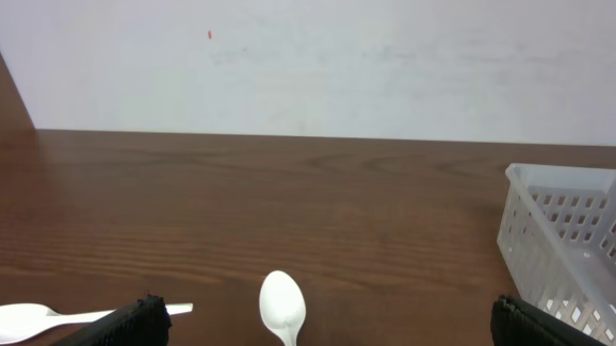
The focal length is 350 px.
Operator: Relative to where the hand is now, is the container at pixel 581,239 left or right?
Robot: Right
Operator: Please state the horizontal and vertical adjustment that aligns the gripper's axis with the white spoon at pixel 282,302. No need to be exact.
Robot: Left 37 mm; down 139 mm
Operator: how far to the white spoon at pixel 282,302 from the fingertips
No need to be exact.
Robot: 207 mm
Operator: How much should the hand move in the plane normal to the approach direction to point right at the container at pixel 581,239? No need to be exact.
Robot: Right 261 mm; down 126 mm
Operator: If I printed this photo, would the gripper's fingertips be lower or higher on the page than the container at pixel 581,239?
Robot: Lower
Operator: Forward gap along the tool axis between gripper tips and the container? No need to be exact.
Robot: 226 mm
